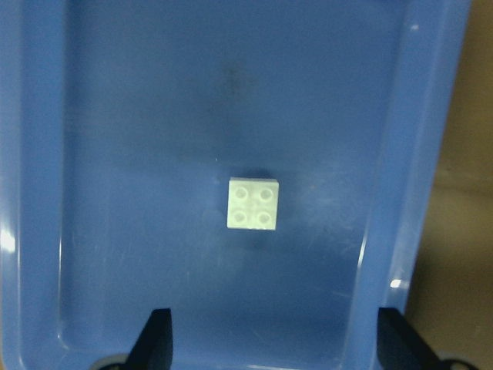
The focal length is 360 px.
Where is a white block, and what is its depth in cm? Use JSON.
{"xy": [252, 198], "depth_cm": 24.6}
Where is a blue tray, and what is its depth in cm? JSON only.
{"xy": [137, 103], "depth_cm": 24.6}
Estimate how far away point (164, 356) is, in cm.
13.5
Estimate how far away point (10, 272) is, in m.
0.24
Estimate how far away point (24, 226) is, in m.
0.24
